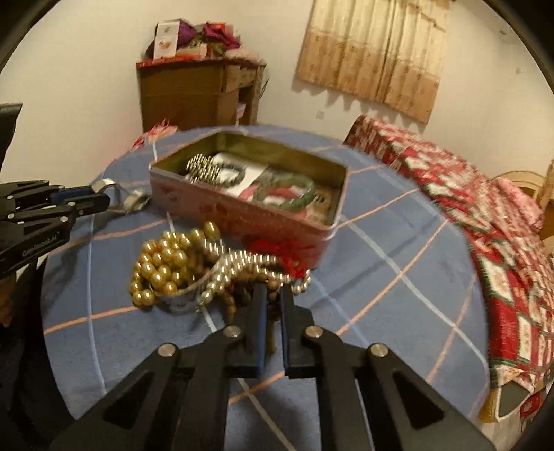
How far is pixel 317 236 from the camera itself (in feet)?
0.536

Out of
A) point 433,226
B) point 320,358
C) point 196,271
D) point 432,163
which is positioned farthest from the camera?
point 432,163

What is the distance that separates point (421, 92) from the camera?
4.690 ft

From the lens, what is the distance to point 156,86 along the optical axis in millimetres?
933

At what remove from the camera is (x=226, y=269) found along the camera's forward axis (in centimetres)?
14.0

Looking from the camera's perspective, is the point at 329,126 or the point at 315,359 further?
the point at 329,126

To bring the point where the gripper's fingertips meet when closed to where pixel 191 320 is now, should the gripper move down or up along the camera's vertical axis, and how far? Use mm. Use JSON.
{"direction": "down", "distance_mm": 24}

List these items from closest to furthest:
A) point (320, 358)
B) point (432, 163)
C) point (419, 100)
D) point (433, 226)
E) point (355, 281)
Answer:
point (320, 358) → point (355, 281) → point (433, 226) → point (432, 163) → point (419, 100)

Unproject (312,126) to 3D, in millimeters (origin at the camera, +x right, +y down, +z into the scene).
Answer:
(470, -1227, 2124)

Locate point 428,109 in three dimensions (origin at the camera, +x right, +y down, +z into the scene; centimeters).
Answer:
(175.3, -140.1, 153.6)

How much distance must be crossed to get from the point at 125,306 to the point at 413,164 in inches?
30.79

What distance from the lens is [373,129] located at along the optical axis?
0.938m

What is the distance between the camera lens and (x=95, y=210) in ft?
0.503

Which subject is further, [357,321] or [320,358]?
[357,321]

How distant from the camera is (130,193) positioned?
22.0cm

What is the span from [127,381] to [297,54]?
2.444 metres

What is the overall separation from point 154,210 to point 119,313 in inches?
5.05

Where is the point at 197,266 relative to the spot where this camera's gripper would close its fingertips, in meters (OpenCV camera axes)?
(-0.055, -0.014, 0.020)

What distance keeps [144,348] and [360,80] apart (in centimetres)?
241.8

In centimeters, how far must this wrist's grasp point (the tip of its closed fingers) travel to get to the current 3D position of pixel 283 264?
3.9

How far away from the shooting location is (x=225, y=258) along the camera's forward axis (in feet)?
0.476

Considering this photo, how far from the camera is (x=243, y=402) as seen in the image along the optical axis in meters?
0.101

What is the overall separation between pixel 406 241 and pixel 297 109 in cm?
225.4

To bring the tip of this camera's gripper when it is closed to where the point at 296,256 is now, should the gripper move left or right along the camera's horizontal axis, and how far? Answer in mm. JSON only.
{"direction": "right", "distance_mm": 21}

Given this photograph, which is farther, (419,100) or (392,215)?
(419,100)

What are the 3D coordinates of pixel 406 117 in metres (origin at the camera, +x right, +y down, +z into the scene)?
(1.530, -1.335, 1.752)

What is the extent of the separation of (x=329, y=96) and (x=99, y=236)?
237.1 cm
